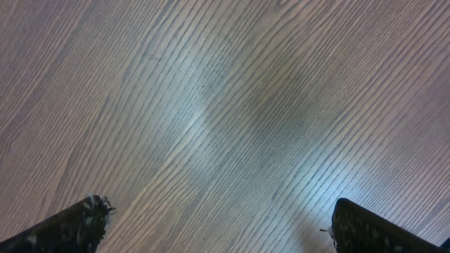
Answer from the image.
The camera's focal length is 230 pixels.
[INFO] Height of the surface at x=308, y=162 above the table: 0cm
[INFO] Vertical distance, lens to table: 33cm
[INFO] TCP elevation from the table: 24cm
